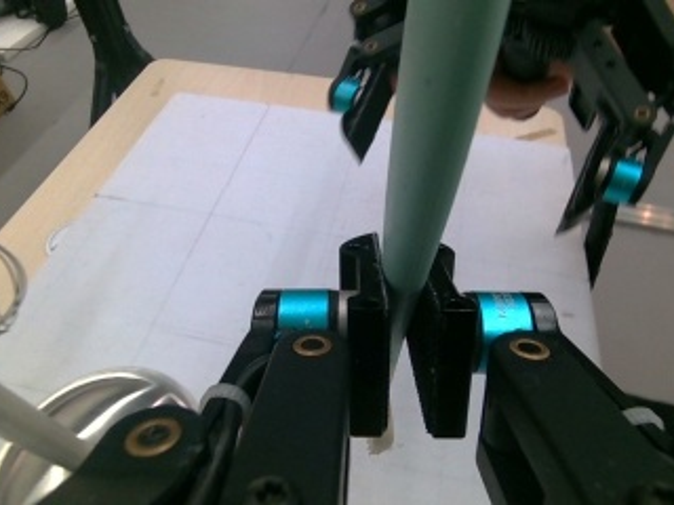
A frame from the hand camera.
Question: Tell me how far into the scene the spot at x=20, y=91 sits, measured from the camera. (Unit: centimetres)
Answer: Approximately 168.9 cm

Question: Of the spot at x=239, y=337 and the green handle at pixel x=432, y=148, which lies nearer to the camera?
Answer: The green handle at pixel x=432, y=148

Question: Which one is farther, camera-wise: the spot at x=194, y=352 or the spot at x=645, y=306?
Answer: The spot at x=645, y=306

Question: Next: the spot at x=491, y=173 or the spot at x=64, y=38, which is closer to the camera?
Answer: The spot at x=491, y=173

